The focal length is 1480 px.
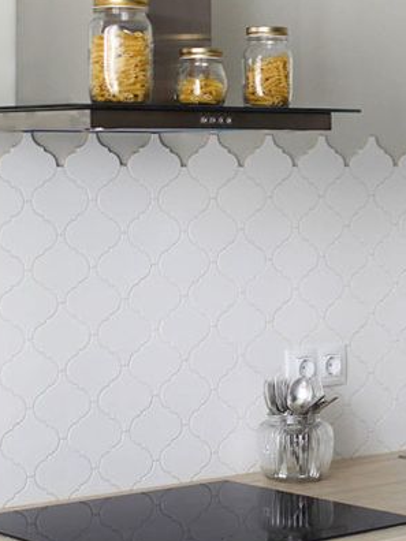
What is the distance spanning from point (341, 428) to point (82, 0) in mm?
1151

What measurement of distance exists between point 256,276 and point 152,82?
0.67 metres

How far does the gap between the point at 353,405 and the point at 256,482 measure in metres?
0.37

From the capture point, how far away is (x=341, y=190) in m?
3.12

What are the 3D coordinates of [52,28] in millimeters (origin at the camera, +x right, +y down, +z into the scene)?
(-252, -407, 2492)

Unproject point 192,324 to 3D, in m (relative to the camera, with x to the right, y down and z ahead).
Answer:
(-0.02, 0.10, 2.87)

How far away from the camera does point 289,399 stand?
2878 mm

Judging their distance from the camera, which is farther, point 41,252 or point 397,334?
point 397,334

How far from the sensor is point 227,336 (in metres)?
2.93

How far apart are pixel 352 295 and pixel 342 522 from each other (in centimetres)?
78

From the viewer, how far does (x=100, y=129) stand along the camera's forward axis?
2290 mm

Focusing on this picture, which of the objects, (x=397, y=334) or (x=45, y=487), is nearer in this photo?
(x=45, y=487)

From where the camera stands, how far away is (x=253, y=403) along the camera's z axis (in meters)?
2.97

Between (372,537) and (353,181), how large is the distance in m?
1.00

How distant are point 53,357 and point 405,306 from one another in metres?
0.91

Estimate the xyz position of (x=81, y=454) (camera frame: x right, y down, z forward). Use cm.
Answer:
(-22, 33, 271)

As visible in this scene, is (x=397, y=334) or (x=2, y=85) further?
(x=397, y=334)

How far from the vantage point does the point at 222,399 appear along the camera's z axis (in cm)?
292

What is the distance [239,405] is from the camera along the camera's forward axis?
9.68ft

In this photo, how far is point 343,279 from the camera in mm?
3122

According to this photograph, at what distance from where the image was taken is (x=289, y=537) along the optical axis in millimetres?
2340
